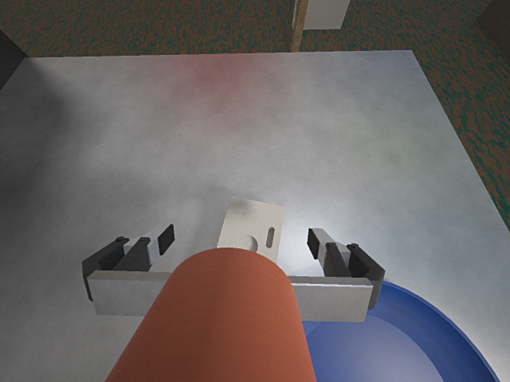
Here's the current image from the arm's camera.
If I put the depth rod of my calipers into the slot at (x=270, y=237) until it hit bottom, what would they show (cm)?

1.2 centimeters.

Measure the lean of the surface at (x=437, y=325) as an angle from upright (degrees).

57 deg.

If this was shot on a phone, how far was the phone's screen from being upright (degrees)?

67 deg.

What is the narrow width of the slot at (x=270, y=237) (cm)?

0.7 centimeters.

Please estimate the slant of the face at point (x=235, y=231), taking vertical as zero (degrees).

90 deg.

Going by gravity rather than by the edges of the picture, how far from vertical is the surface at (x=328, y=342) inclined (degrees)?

90 deg.

